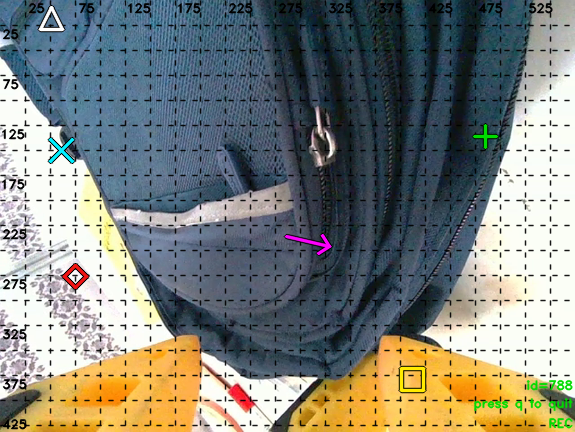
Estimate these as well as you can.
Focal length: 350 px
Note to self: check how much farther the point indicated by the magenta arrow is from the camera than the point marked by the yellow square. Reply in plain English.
Depth difference is 5.5cm.

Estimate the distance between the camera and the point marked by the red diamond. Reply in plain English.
It's about 85.4cm away.

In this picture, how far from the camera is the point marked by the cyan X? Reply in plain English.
That's 51.2cm.

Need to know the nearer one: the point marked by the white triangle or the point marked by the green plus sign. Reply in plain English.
The point marked by the green plus sign is closest.

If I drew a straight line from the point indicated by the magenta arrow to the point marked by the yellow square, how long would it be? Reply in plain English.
~6.1cm

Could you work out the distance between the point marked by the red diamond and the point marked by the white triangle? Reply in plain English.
Straight line: 78.2cm.

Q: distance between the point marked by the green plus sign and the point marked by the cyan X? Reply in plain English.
Around 56.2cm, point to point.

